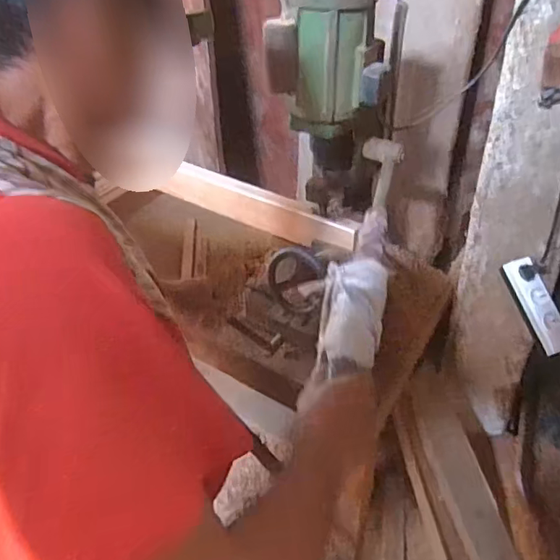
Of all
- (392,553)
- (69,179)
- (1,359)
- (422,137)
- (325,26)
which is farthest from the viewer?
(392,553)

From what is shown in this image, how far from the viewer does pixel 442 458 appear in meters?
1.187

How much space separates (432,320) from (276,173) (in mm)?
821

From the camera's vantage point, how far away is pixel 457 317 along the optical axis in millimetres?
1215

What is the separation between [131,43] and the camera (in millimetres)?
430

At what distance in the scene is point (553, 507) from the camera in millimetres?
1459

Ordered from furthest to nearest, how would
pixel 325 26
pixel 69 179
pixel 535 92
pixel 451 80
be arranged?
pixel 451 80, pixel 535 92, pixel 325 26, pixel 69 179

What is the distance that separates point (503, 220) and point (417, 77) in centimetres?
37.2

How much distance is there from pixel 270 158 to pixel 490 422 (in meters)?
1.039

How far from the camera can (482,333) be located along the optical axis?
1214 mm

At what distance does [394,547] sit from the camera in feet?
4.146

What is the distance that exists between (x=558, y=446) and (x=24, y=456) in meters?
1.567

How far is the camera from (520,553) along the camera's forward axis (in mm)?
1300

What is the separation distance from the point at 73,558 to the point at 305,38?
63.4 cm

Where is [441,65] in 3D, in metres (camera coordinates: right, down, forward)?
(0.343, -0.455, 1.029)

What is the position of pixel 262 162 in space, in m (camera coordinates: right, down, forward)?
(-0.058, -0.404, 1.724)

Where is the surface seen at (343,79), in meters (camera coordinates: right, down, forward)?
(0.092, -0.290, 0.711)

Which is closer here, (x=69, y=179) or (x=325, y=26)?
(x=69, y=179)

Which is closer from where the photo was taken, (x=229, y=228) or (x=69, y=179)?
(x=69, y=179)

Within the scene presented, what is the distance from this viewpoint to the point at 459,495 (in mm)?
1187

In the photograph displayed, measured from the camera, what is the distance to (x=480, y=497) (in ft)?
4.022

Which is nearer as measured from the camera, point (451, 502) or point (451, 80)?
point (451, 80)

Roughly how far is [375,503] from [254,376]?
0.509m
